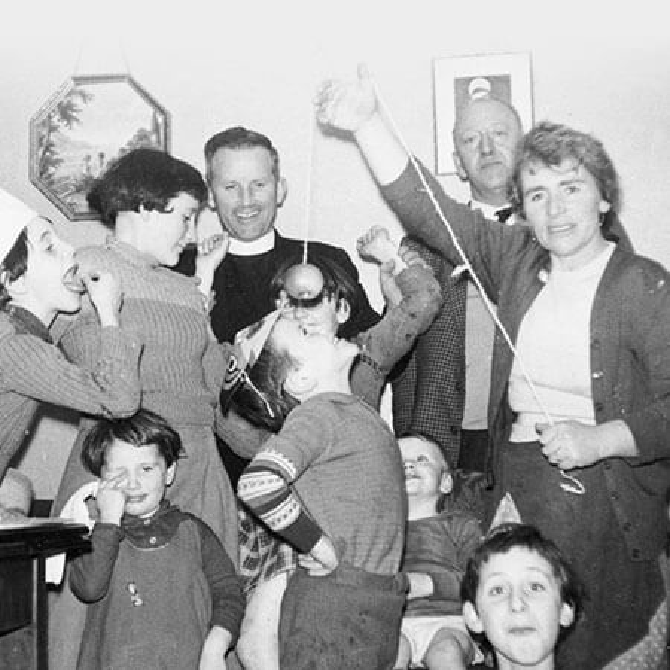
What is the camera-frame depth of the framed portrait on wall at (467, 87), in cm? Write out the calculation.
Edges: (454, 55), (454, 174)
Real span parallel to the image plane ≈ 26.2 cm
Apparent span = 174 - 55 = 119 px
Focal length ≈ 1140 px
Depth = focal length · real span / apparent span = 1140 · 26.2 / 119 = 251.0 cm
